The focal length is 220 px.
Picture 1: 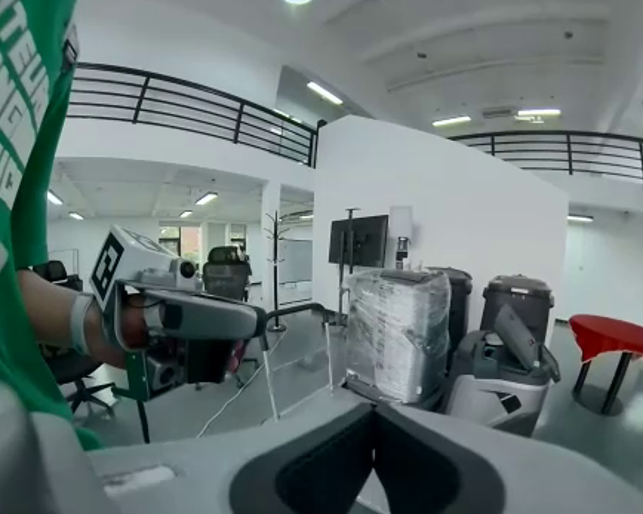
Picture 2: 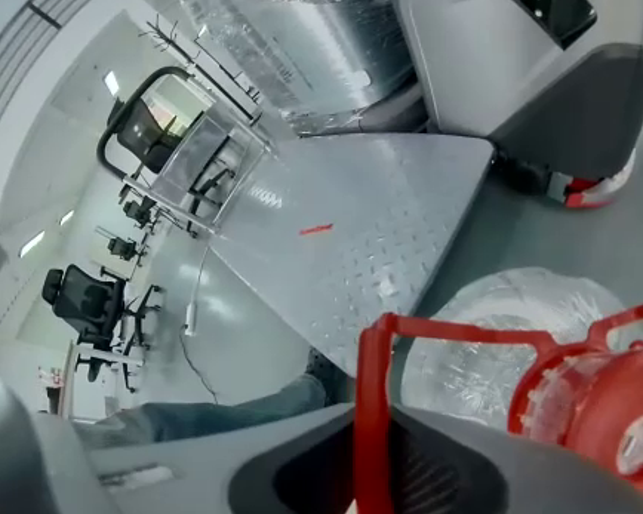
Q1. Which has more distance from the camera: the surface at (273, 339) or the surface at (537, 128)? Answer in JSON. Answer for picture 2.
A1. {"result": "surface at (273, 339)"}

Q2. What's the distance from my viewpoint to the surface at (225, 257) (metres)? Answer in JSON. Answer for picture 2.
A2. {"result_m": 0.92}

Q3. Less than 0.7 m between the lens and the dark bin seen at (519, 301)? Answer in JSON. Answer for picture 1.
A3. {"result": false}

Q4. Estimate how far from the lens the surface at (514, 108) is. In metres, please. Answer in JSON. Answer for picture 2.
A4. {"result_m": 0.34}

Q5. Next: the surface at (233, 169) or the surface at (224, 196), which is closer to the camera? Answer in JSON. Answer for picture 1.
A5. {"result": "surface at (233, 169)"}

